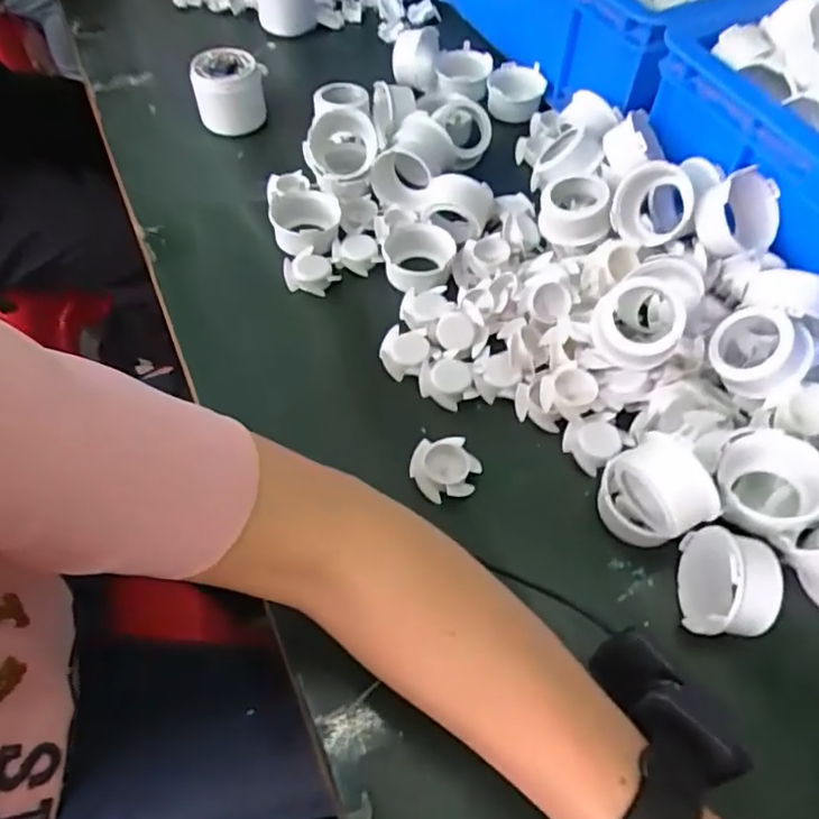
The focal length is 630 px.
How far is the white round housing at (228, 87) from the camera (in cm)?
55.6
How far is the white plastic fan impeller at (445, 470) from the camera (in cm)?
37.9
